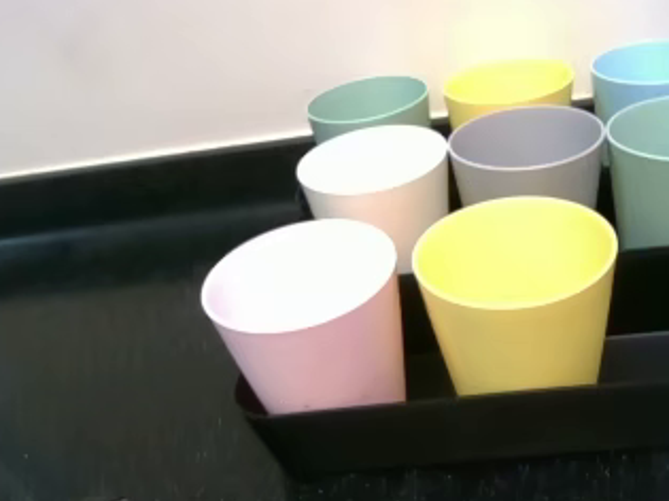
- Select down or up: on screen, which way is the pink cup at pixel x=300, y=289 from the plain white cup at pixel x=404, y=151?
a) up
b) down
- b
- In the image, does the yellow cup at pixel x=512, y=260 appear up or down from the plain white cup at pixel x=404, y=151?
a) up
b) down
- b
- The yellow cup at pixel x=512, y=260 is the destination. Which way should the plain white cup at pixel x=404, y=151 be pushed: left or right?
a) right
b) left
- a
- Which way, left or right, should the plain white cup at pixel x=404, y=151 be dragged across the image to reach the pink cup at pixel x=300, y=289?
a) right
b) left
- b
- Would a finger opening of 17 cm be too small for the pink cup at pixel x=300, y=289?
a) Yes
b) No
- b
